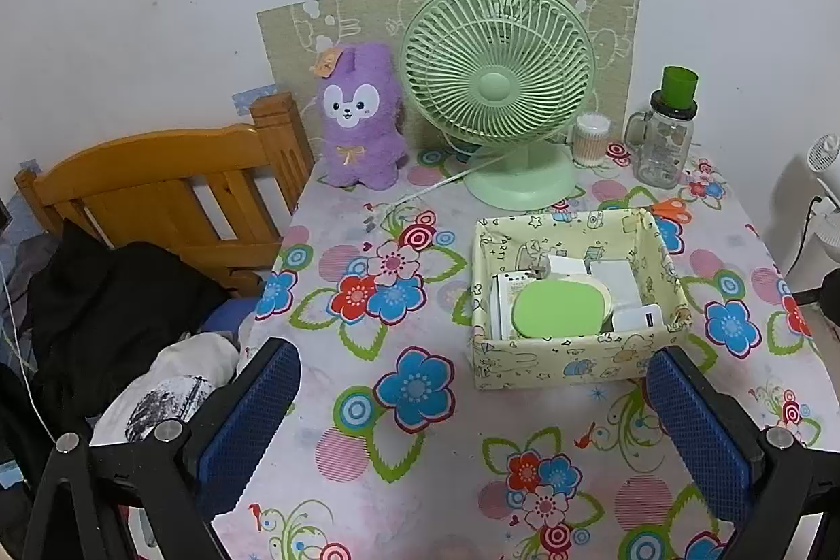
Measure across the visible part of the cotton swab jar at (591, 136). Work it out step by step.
Physical span ≈ 9.1 cm
Opposite edges: (586, 167), (595, 113)
Span in pixels = √((595 - 586)² + (167 - 113)²) = 55 px
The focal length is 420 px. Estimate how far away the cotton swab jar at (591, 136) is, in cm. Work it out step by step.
Distance = focal length × physical span / span in pixels = 420 × 9.1 / 55 = 69.5 cm
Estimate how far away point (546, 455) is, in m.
0.35
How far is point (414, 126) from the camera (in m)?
0.71
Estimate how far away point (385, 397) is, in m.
0.41
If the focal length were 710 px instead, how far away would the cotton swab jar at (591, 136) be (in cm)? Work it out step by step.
Distance = focal length × physical span / span in pixels = 710 × 9.1 / 55 = 117.5 cm
